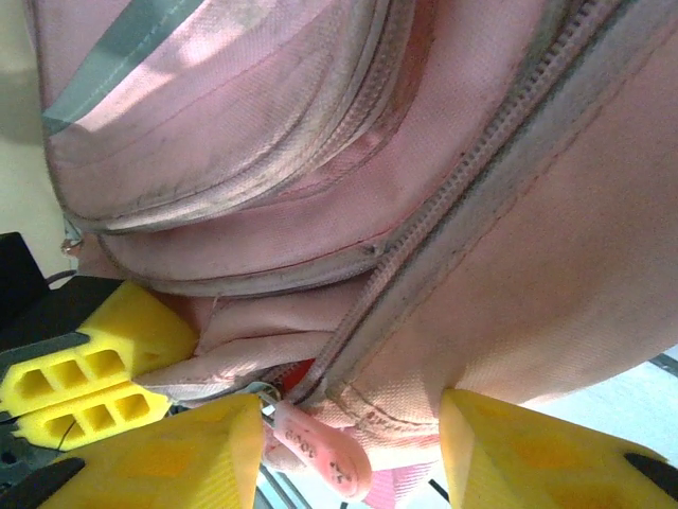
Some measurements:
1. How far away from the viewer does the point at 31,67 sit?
51.2 cm, roughly.
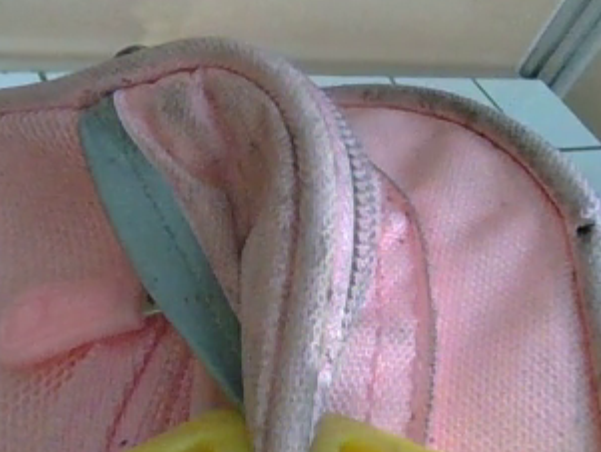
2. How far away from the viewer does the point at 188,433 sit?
8.5 cm, roughly.
